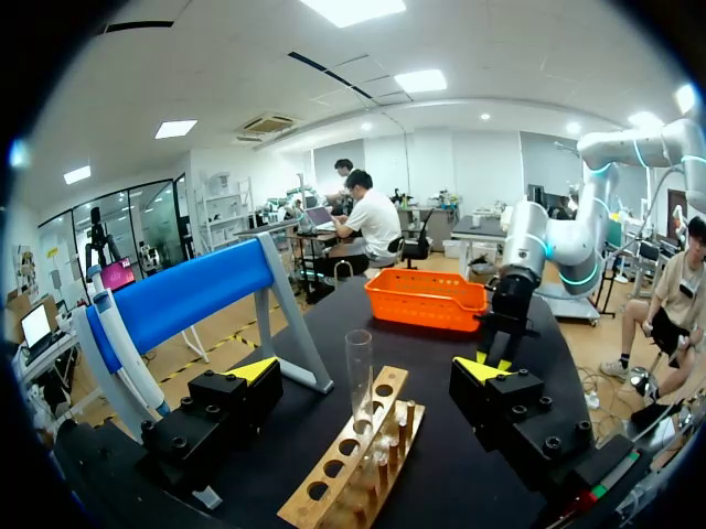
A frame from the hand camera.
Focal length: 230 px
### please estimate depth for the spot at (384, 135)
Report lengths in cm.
489.2cm.

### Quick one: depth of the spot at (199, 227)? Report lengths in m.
3.809m.

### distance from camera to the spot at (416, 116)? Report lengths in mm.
3552mm.

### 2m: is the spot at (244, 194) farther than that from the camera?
Yes.

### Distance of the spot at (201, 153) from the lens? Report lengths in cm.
343.2cm.

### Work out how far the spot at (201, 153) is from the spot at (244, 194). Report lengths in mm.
1412mm.

